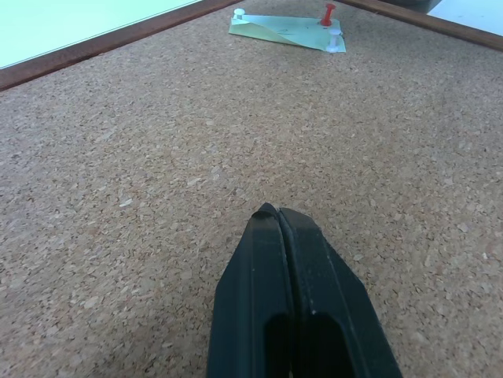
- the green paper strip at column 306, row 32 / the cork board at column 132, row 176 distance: 6 inches
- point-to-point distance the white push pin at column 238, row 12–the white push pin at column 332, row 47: 3 inches
